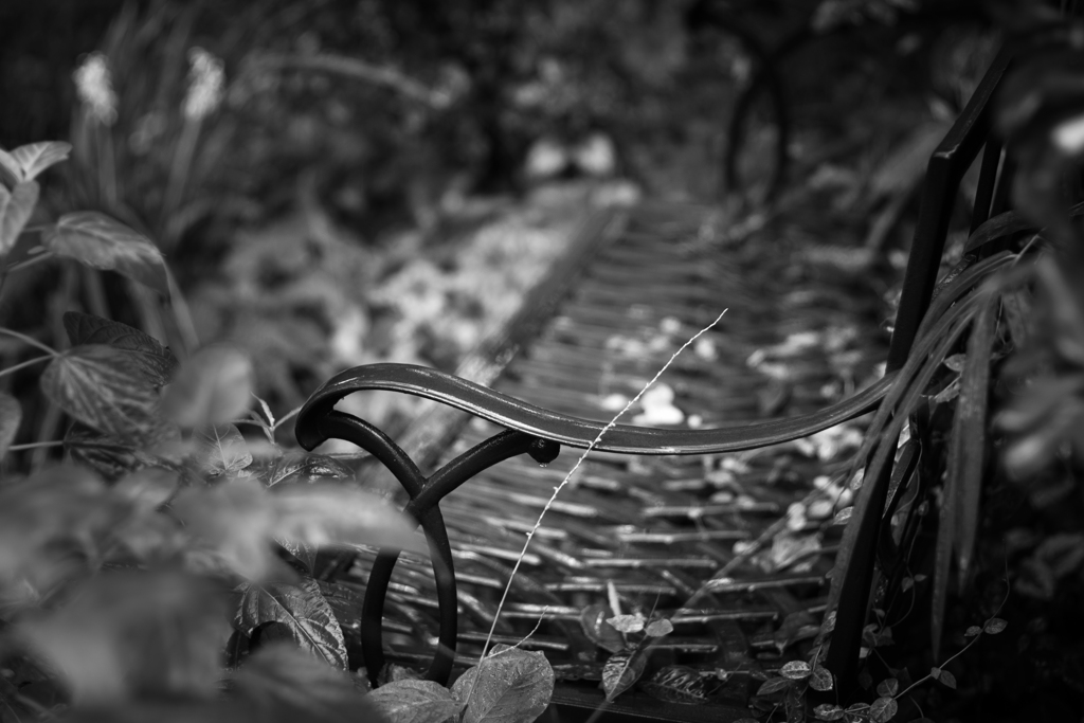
The estimated distance from the leaf near x=972, y=437 to the curved bench arm rest near x=571, y=425 is 292 millimeters.
Looking through the camera, the leaf near x=972, y=437 is about 725 millimeters away.
The curved bench arm rest has a depth from the camera of 824 millimeters.
The estimated distance from point x=1051, y=318 to point x=44, y=496 is 583 millimeters.
Point x=141, y=589 has a depth from the camera of 567 millimeters.
The Euclidean distance from point x=237, y=506 to point x=141, y=589 measures 73 millimeters.
As far as I can tell, point x=44, y=496 is 599 millimeters from the camera.
